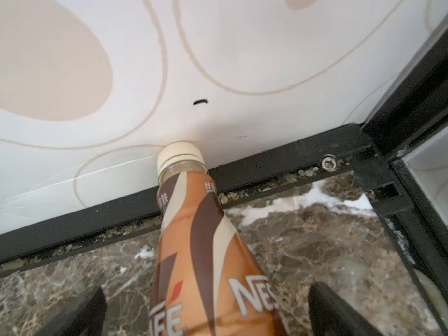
* **lateral gap to the yellow cap:** left by 16 mm
* **the brown bottle L-R distance from jaws:** right by 4 mm
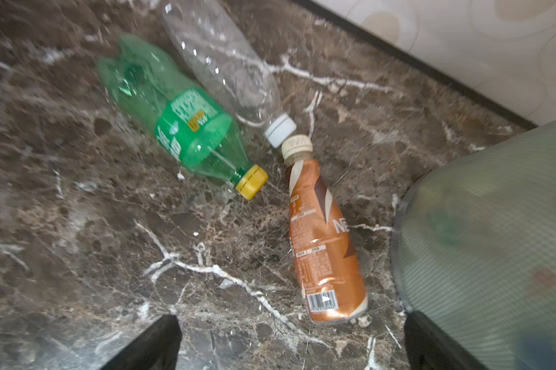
* **lateral gap to the brown bottle at <334, 293>:** right by 37 mm
* **the green bottle at <150, 89> L-R distance from jaws:** left by 111 mm
